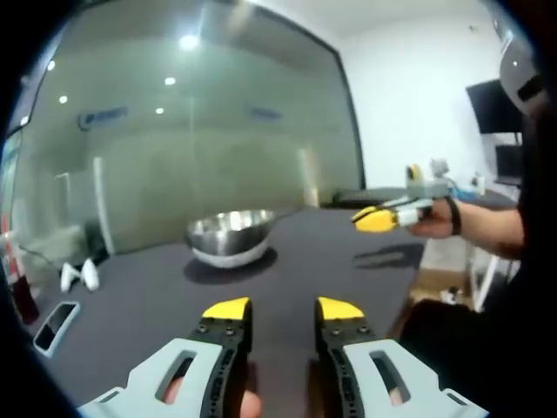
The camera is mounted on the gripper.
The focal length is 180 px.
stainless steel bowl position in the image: (231, 235)
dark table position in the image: (305, 270)
